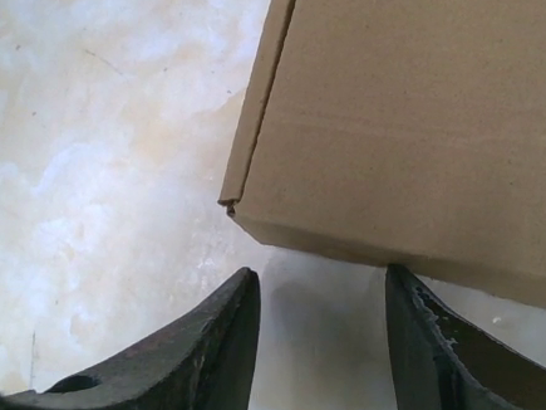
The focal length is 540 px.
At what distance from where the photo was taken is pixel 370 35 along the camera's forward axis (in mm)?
139

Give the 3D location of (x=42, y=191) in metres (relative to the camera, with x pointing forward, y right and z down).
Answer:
(0.194, -0.077, -0.005)

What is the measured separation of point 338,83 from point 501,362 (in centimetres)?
8.3

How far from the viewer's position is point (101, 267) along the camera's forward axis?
181 millimetres

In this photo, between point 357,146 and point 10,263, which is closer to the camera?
point 357,146

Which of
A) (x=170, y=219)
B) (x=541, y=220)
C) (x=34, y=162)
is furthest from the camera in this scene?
(x=34, y=162)

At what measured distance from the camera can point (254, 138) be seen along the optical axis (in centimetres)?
14.5

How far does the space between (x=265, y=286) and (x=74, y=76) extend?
10.4cm

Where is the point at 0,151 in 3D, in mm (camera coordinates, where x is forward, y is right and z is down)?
(204, -95, -19)

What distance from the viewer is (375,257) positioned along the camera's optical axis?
140mm

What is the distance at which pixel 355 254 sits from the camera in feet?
0.473

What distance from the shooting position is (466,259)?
0.396ft

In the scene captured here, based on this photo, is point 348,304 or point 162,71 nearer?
point 348,304

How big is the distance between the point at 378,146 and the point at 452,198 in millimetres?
22

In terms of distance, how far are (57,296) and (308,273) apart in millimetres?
84

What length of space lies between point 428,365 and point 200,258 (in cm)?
8.9

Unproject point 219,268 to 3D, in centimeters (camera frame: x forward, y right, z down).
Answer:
(16.7, -1.6, 1.9)

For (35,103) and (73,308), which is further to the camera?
(35,103)

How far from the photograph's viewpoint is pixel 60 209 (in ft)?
0.624

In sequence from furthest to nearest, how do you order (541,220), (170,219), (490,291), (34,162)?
(34,162) → (170,219) → (490,291) → (541,220)

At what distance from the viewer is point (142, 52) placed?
19.2cm

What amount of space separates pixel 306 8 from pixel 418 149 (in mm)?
52

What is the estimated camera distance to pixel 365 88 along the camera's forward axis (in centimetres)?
13.6
